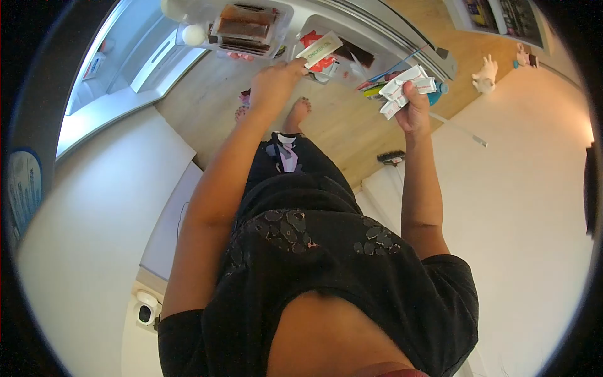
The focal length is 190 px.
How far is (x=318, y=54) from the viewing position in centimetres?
31.5

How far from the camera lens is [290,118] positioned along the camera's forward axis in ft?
3.443

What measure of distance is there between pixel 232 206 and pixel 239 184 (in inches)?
1.38

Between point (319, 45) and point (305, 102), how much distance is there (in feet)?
2.485

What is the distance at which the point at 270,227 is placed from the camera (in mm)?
182

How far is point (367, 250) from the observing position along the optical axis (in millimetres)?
187

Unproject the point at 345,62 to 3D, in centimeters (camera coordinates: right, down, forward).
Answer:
(9.0, -27.5, 33.9)

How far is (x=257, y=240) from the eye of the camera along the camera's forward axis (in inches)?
6.81

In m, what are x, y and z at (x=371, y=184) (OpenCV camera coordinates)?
(0.526, -0.047, 1.432)

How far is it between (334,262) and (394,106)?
0.872 ft

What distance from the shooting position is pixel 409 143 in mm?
324

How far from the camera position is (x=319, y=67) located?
344mm

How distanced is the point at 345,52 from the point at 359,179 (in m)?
1.184

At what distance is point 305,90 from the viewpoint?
999 mm

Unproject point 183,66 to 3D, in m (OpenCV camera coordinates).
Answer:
(-0.621, -0.646, 0.705)

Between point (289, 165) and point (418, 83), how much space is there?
46.7cm

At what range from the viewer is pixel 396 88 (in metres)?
0.237
